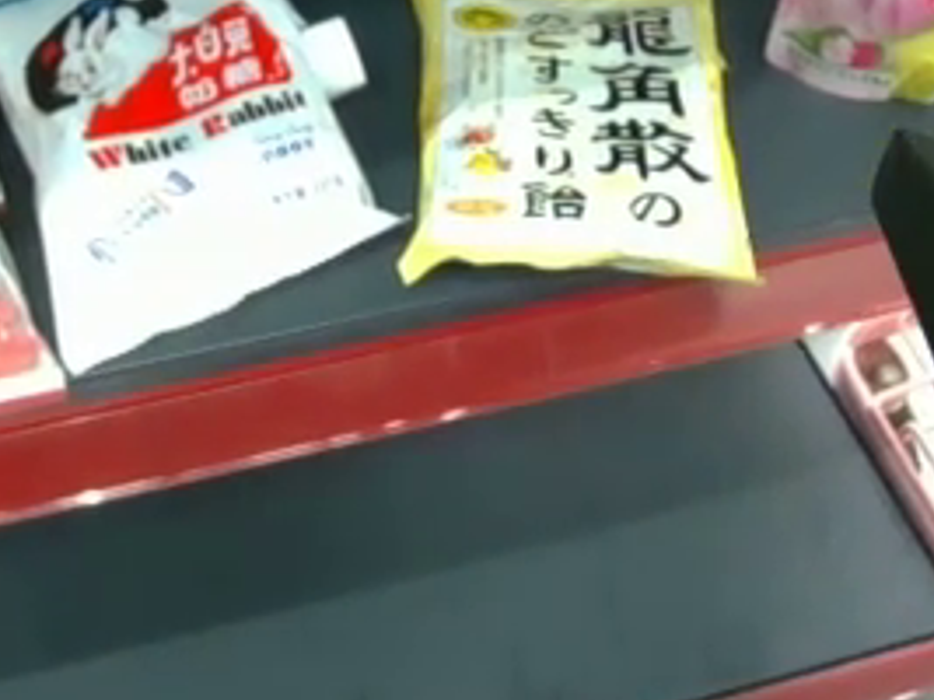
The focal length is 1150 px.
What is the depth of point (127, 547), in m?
0.781
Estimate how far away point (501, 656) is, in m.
0.737
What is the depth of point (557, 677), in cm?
73.0
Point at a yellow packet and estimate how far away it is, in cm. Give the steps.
Location: (578, 162)
Edges: (423, 119), (724, 116)
Size in pixels = √((724 − 423)² + (119 − 116)²) = 301 px
Actual size ≈ 12.2 cm
Distance from the camera = focal length × actual size ÷ size in pixels = 1150 × 12.2 ÷ 301 = 46.6 cm
